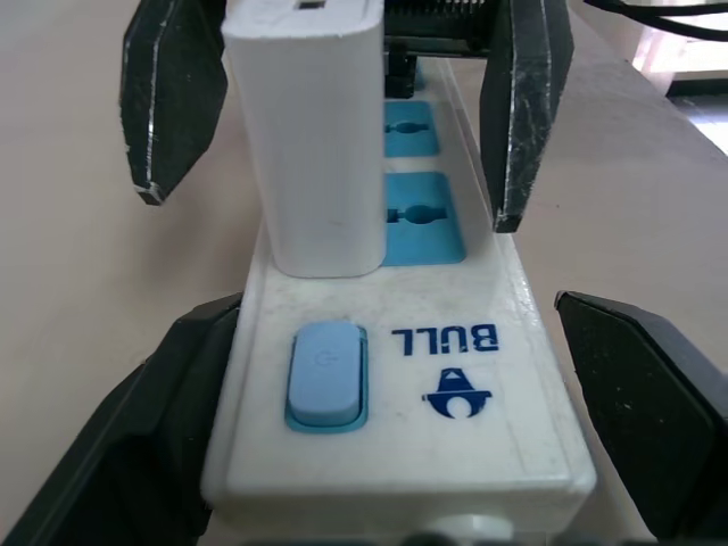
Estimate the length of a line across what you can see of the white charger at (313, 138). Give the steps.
True span ≈ 2.1 cm
Edges: (249, 139), (383, 138)
Span in the image = √((383 − 249)² + (139 − 138)²) = 134 px
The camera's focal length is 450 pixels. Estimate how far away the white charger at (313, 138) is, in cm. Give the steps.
Depth = focal length × true span ÷ span in the image = 450 × 2.1 ÷ 134 = 7.1 cm
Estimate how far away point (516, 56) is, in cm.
7.7
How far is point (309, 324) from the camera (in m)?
0.076
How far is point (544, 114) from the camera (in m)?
0.075
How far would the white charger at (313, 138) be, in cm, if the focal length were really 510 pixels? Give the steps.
Depth = focal length × true span ÷ span in the image = 510 × 2.1 ÷ 134 = 8.0 cm
